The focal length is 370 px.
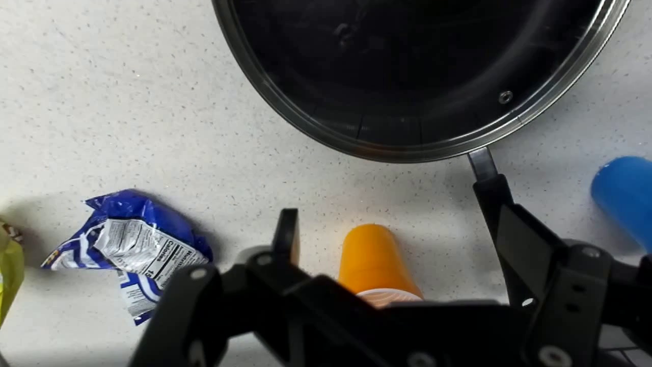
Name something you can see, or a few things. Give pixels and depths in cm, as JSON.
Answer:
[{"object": "orange cup", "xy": [370, 257], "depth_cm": 33.9}]

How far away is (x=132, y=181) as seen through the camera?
1.229 ft

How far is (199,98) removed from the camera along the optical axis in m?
0.34

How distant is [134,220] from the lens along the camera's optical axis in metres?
0.36

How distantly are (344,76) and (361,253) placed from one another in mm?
163

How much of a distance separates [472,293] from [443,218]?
114mm

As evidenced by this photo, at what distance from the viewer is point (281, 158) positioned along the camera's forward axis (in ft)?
1.20

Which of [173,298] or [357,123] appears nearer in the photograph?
[173,298]

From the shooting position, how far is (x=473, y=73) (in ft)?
1.06

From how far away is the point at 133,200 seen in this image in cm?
36.3

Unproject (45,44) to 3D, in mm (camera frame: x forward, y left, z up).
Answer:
(317, 242, 115)

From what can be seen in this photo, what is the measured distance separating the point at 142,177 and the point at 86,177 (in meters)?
0.06

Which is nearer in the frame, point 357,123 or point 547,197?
point 357,123

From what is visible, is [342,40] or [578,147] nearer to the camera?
[342,40]

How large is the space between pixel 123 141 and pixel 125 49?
0.284ft

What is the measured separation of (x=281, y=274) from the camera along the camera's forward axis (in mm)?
106

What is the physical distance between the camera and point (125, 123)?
34.8cm

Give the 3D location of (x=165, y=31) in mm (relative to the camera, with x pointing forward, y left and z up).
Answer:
(313, 138, 124)
